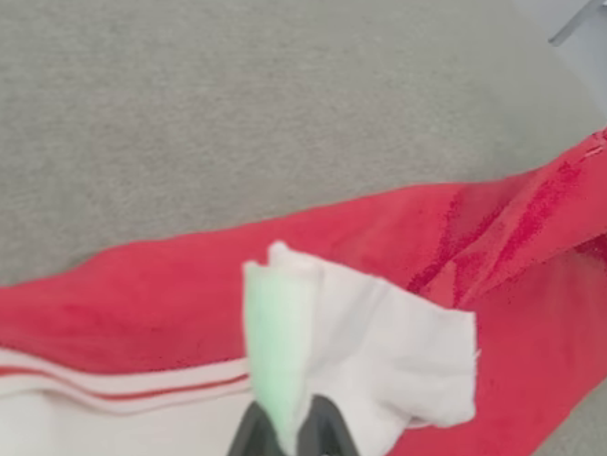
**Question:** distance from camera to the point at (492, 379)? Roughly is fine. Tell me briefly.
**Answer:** The point at (492, 379) is at a depth of 0.30m.

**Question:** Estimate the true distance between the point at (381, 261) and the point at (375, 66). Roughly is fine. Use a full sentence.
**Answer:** Measured point to point, the point at (381, 261) and the point at (375, 66) are 0.16m apart.

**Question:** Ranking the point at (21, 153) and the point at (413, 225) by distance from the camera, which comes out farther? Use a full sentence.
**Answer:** Seen from the camera, of the point at (21, 153) and the point at (413, 225) the further one is the point at (413, 225).

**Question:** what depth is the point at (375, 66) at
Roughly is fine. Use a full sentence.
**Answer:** In this image, the depth of the point at (375, 66) is roughly 0.42m.

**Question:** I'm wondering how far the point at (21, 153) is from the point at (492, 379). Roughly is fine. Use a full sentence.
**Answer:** The 3D distance between the point at (492, 379) and the point at (21, 153) comes to 0.22m.

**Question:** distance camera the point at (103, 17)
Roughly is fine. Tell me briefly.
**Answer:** The camera is separated from the point at (103, 17) by 0.31m.

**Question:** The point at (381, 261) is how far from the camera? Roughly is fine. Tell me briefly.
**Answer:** Measured from the camera, the point at (381, 261) is 0.29m away.

